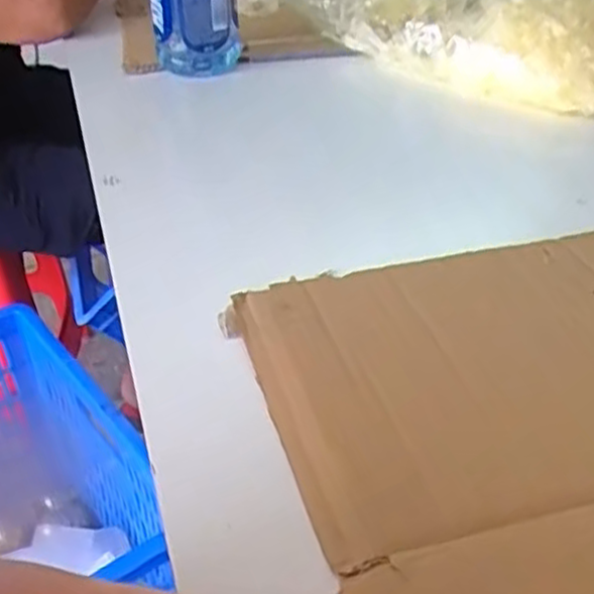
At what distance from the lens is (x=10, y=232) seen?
1.055m

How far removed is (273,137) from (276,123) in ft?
0.054

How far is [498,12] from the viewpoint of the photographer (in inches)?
26.99

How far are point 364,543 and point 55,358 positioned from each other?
854mm

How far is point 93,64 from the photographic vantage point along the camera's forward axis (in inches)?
30.75

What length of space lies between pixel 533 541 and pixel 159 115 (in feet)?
1.915

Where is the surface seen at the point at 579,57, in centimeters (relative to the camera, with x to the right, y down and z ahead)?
(24.5, -20.8, 65.6)

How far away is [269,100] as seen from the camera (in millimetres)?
793

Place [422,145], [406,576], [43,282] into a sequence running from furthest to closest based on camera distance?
[43,282], [422,145], [406,576]

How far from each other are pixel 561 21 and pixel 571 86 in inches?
2.91

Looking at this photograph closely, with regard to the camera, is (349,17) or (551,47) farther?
(349,17)

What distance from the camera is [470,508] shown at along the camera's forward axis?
1.063 feet

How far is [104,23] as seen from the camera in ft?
2.952

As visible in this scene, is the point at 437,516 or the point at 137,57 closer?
the point at 437,516

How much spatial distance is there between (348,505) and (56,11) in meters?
0.692

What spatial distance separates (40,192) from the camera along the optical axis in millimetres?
1020

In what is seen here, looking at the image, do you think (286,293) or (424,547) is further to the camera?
(286,293)

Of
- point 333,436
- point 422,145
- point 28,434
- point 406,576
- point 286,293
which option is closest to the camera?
point 406,576

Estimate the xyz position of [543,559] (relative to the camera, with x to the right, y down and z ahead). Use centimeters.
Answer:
(10.0, 10.7, 30.8)

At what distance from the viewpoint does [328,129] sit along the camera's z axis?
0.822 metres

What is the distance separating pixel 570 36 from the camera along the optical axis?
66.8 centimetres

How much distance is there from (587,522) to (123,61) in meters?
0.670

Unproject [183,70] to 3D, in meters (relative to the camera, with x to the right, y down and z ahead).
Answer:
(-0.117, -0.232, 0.755)
